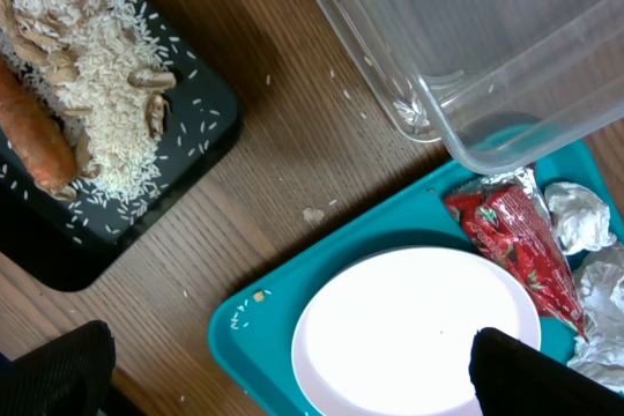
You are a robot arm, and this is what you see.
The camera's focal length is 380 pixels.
[request] Would moving the carrot rightward in the camera view bring it horizontally closer to the red shiny wrapper?
(A) yes
(B) no
[reply] (A) yes
[request] If paint floods the photo upward from the bottom, does the carrot stay clear of it longer than the red shiny wrapper?
(A) no
(B) yes
[reply] (B) yes
[request] Suppose a bug flipped the camera feed horizontally. Would the red shiny wrapper then show up to the right or left of the carrot?
(A) right
(B) left
[reply] (B) left
[request] If only the left half of the picture were kept, would the part of the black tray @ <21, 223> be cropped out?
(A) yes
(B) no
[reply] (B) no
